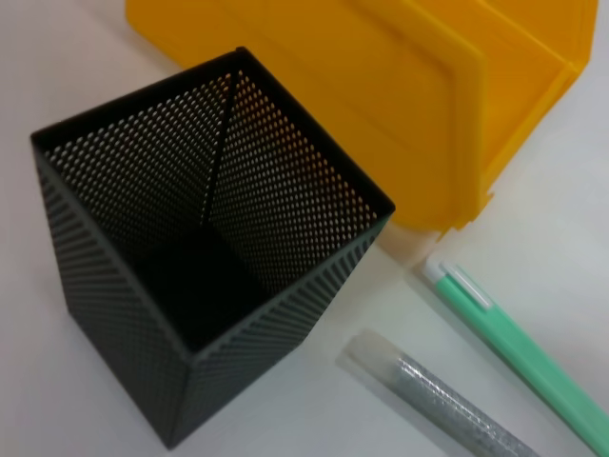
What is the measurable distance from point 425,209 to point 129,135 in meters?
0.139

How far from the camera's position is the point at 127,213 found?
0.204 m

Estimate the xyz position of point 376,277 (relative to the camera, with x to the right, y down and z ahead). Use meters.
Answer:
(0.037, 0.022, 0.277)

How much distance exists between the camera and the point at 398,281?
0.279 meters

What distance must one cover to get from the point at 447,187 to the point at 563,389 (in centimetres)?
10.7

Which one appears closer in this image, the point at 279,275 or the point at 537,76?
the point at 279,275

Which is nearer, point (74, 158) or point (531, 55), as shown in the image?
point (74, 158)

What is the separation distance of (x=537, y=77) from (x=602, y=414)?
0.547 ft

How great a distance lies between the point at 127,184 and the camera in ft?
0.622

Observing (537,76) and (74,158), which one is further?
(537,76)

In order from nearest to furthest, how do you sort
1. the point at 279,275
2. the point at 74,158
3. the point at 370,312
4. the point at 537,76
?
the point at 74,158 < the point at 279,275 < the point at 370,312 < the point at 537,76

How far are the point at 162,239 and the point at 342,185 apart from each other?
9.8cm

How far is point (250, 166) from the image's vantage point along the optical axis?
20.8cm

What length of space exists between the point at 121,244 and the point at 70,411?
6.4 centimetres

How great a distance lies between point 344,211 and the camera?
180mm

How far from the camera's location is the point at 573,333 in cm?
29.0

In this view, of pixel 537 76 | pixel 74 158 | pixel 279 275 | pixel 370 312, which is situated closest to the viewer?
pixel 74 158

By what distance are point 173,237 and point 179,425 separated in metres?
0.087

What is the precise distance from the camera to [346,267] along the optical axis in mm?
175

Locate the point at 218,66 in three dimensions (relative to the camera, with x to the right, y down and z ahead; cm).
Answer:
(-2.4, -5.0, 17.6)

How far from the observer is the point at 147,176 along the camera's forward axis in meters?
0.194

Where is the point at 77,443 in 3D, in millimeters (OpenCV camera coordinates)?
(-79, 76, 210)

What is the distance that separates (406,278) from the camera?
11.06 inches
